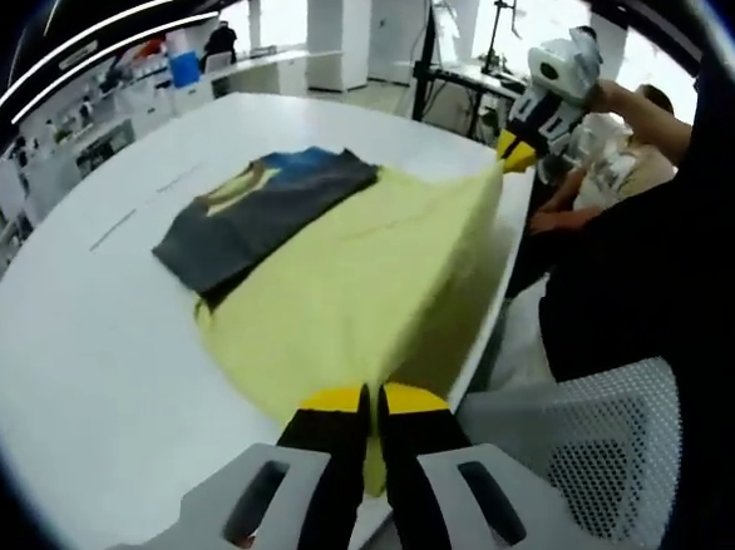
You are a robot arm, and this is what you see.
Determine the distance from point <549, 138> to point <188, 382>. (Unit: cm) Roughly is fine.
approximately 44 cm
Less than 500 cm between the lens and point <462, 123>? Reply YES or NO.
YES
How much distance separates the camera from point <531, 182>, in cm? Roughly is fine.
approximately 44 cm
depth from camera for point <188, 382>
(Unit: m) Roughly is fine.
approximately 0.19 m
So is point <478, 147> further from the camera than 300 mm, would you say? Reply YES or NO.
YES
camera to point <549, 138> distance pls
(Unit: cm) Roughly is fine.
approximately 22 cm
